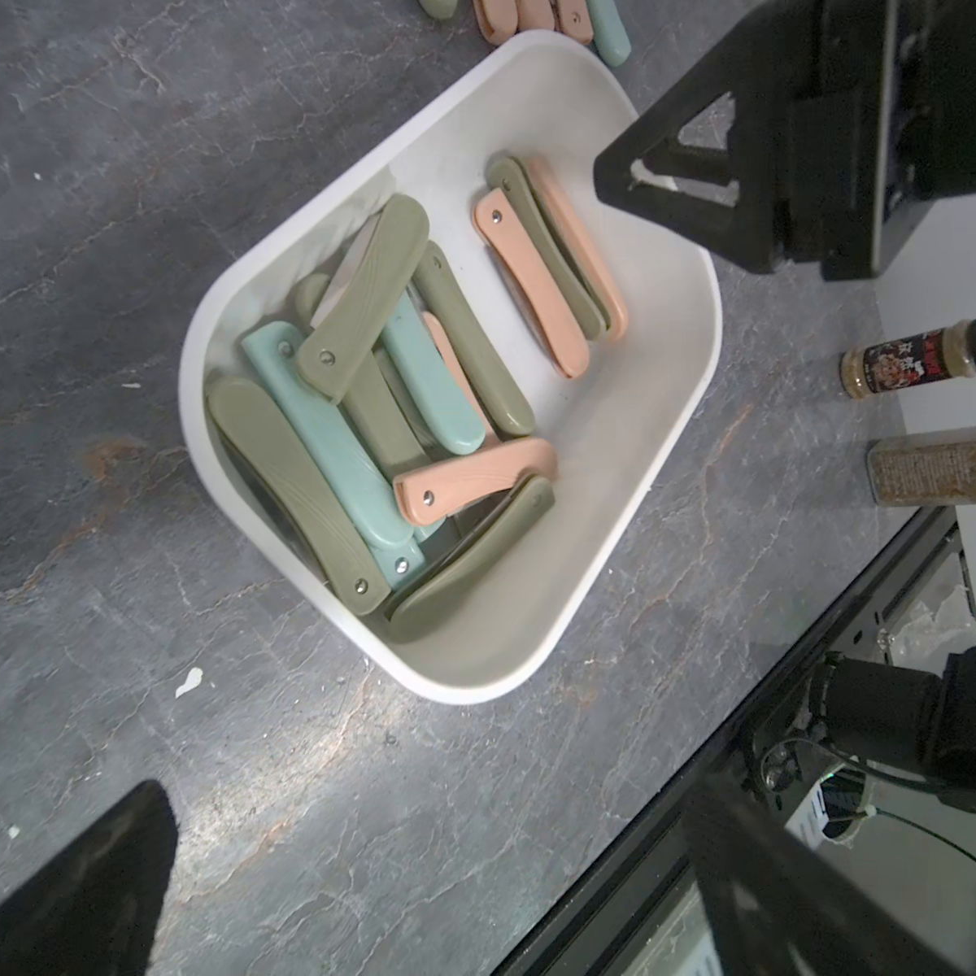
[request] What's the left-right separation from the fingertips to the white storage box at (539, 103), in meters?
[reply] right 0.052 m
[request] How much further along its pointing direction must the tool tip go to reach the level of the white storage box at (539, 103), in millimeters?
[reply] 238 mm
